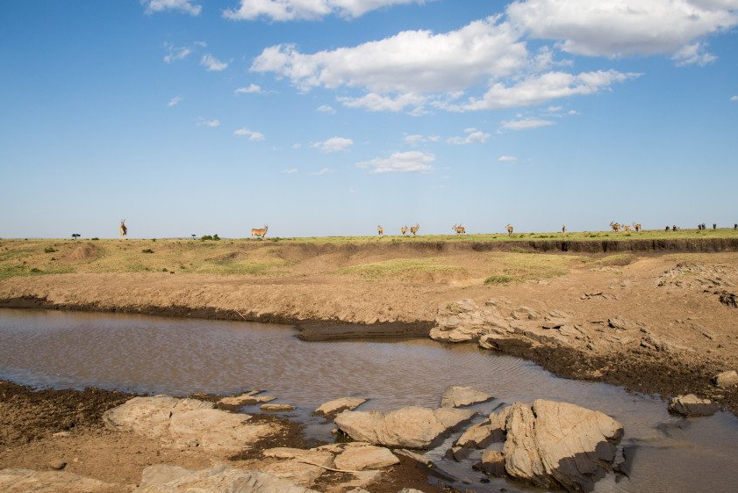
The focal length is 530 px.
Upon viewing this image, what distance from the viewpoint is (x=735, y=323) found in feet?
59.9

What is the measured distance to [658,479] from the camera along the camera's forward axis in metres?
9.91

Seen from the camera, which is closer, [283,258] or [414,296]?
[414,296]

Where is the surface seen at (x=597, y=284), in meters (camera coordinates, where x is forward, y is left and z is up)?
(26.94, -11.41, -1.89)

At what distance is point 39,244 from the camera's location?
51950 mm

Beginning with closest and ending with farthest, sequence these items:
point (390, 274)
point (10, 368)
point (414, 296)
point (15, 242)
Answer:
point (10, 368) → point (414, 296) → point (390, 274) → point (15, 242)

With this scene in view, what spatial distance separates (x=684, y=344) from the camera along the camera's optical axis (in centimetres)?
1762

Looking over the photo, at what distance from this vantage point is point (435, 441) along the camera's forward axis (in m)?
11.5

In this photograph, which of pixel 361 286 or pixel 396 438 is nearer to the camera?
pixel 396 438

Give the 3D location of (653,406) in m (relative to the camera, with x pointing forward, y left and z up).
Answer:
(13.76, -7.22, -4.05)

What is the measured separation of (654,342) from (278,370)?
41.0ft

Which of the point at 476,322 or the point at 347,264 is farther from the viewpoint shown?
the point at 347,264

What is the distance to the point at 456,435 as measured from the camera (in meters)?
12.0

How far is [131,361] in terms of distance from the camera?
19.3m

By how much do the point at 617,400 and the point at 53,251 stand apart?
155 ft

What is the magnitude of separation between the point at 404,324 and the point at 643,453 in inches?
561

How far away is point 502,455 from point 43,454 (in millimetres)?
9149

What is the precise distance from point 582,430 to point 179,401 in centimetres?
954

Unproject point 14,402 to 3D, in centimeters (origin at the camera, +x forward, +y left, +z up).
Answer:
(1426, 945, -414)

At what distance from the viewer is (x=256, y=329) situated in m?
25.3

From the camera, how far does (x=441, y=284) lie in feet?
105

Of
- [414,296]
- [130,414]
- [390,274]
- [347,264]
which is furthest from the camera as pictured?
[347,264]

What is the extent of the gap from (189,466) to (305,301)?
1773 centimetres
